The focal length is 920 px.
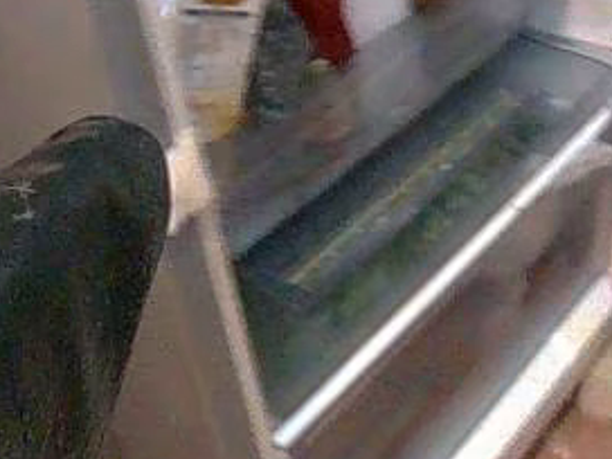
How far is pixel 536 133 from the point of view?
80.4 centimetres

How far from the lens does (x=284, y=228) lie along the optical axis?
0.730 m

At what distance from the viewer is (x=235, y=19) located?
577 millimetres

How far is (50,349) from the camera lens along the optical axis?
0.239 feet

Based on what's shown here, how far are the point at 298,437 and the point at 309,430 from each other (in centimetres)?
1.1

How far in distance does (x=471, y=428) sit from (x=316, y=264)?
0.280 meters

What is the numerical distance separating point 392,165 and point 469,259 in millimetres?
115

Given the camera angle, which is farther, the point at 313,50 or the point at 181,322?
the point at 313,50

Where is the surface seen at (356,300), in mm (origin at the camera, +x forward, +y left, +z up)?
(683, -39, -51)

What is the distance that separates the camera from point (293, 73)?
24.96 inches

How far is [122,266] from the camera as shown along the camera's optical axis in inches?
3.52

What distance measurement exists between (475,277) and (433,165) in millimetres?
109

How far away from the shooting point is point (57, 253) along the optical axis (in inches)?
2.90

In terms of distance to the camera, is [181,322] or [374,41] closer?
[181,322]

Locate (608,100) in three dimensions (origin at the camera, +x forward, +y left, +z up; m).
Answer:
(0.806, -0.276, 0.117)

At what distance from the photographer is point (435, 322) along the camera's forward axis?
70.7 centimetres

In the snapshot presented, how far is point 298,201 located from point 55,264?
654mm

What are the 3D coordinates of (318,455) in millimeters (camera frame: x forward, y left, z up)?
(654, -11, -154)

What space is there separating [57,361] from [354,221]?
0.665 m

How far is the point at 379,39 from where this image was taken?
72.6 cm
